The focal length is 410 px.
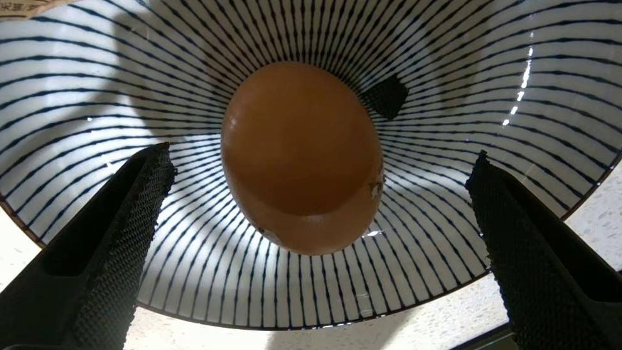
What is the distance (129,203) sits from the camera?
9.2 centimetres

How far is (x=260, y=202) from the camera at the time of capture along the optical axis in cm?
10.7

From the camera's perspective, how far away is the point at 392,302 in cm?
17.1

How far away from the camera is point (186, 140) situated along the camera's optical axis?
134mm

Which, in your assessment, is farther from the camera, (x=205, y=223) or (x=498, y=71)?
(x=205, y=223)

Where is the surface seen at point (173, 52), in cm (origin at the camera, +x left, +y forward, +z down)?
(3.9, 11.4, -3.5)

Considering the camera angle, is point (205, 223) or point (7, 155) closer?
point (7, 155)

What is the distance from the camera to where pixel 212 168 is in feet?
0.471

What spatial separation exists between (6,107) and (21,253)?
3.68 inches

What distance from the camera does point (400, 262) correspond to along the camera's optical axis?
17.3 cm

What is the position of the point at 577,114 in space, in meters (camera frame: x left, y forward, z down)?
(-0.082, 0.131, -0.018)

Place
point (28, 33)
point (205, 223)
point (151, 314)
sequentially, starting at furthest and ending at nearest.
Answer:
point (151, 314), point (205, 223), point (28, 33)

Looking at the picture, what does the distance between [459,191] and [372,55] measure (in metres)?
0.066

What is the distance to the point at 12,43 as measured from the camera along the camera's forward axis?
0.092 metres

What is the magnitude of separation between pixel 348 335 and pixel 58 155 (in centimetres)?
19.7

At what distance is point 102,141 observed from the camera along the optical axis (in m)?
0.123

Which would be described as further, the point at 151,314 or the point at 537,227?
the point at 151,314

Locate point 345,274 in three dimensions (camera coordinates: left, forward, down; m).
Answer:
(-0.015, 0.177, 0.043)

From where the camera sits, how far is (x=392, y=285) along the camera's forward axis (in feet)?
0.566

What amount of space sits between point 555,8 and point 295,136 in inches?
3.17

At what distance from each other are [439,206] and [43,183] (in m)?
0.137

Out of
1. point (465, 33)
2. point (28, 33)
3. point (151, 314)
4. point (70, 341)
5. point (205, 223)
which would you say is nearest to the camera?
point (70, 341)

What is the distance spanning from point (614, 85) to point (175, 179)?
0.138 metres
